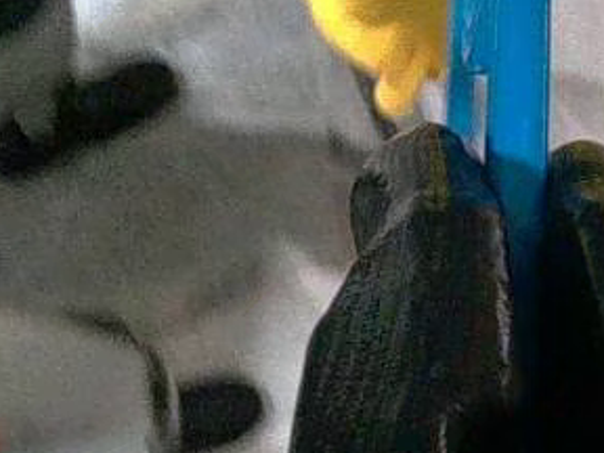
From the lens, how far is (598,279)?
0.066 meters

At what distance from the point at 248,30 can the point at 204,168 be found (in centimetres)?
14.3

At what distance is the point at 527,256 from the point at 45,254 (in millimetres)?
774

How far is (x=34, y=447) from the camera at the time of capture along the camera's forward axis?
34.7 cm

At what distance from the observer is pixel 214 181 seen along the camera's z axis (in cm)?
81.1

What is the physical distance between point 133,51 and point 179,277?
222 mm

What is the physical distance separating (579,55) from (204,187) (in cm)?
38.7

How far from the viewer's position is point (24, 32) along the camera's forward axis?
51.8 cm

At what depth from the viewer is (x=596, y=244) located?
0.225ft

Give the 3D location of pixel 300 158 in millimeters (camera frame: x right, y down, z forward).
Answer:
(0, -64, 808)

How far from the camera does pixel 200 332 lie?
0.789 metres

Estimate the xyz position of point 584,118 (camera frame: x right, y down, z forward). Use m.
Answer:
(0.275, -0.105, 0.800)

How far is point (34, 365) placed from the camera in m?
0.348

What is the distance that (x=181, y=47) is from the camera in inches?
32.92

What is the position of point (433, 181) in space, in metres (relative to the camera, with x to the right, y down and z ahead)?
(0.012, -0.004, 0.077)

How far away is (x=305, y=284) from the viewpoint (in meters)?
0.786
